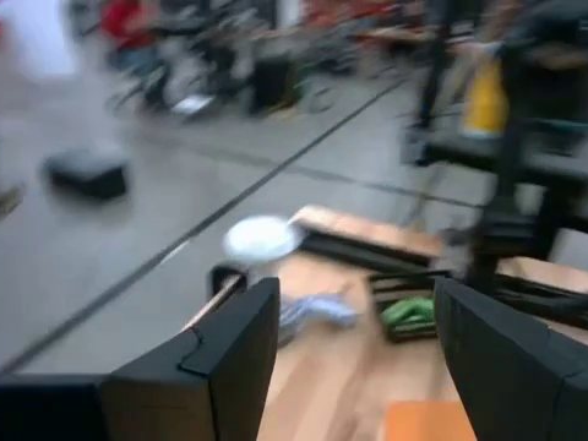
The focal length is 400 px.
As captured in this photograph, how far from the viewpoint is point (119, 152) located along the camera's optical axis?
3565 millimetres

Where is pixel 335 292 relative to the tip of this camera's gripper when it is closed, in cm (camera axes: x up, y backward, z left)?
(-10.2, -56.6, -5.3)

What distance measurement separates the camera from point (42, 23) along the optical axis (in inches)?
178.23

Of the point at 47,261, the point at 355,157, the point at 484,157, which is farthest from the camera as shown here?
the point at 355,157

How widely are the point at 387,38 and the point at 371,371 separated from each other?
195.22 inches

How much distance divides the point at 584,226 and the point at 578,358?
37.51 inches

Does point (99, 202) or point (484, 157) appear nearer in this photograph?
point (484, 157)

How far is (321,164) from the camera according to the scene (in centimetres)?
339.9

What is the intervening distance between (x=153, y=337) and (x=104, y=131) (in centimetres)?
294.8

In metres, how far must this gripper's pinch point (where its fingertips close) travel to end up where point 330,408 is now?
0.434

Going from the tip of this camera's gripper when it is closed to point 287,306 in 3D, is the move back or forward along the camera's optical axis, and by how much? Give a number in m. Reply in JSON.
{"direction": "forward", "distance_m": 0.472}

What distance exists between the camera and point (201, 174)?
3227 mm

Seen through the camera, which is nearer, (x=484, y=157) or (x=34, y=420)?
(x=34, y=420)

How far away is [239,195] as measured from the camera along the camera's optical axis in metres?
2.913

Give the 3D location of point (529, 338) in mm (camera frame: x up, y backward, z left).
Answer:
(-21, -67, -42)

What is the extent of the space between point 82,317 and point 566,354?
2078 millimetres

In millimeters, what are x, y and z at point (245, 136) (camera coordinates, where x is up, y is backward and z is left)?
(835, -4003, 474)

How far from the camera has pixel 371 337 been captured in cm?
58.7

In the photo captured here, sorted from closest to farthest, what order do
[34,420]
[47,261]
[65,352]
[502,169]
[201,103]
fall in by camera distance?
1. [34,420]
2. [502,169]
3. [65,352]
4. [47,261]
5. [201,103]

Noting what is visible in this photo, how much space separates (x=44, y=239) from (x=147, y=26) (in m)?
2.636

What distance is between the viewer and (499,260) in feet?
2.052

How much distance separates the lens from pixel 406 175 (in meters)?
3.250

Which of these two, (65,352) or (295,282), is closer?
(295,282)

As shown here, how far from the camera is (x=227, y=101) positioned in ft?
15.567

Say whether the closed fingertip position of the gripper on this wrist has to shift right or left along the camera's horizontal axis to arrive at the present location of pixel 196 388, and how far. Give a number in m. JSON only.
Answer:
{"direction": "left", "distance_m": 0.031}

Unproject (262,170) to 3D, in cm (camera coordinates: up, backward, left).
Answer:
(40.7, -329.8, 25.1)

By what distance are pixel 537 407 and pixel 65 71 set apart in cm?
587.9
